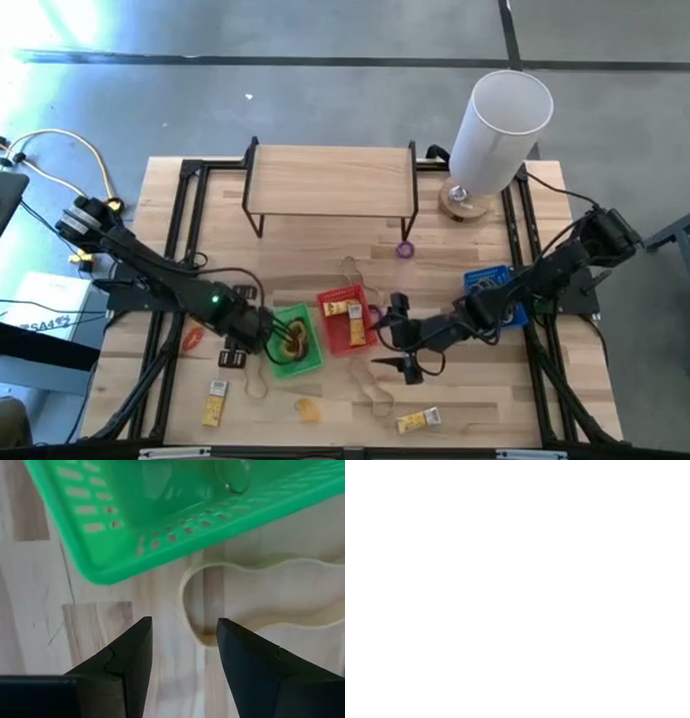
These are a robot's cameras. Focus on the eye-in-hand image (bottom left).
<question>How far is the green basket located at <148, 525> laterally from where the fingertips are? Measure in centimetres.</question>
<answer>1.8cm left to line up with the green basket located at <148, 525>.</answer>
<question>Give me the depth of the green basket located at <148, 525>. Measure in centimetres.</question>
<answer>Maybe 12.8cm.</answer>
